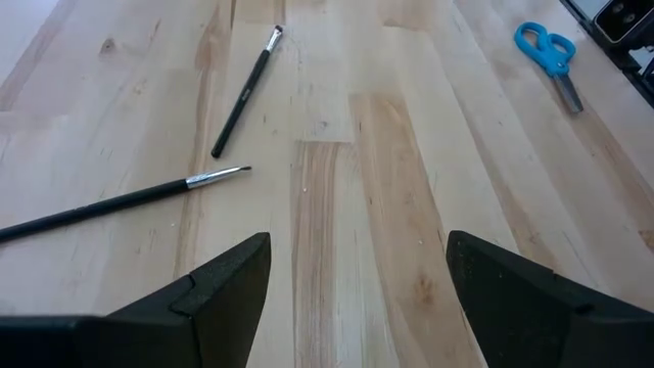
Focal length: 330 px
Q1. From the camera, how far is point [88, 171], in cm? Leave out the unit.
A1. 17.5

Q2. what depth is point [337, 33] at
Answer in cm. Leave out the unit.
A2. 27.8

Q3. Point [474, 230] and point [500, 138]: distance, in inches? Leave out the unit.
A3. 3.3

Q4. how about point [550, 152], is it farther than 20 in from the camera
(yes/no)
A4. no

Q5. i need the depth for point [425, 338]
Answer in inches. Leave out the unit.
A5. 6.0

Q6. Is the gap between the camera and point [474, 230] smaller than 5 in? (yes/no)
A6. no

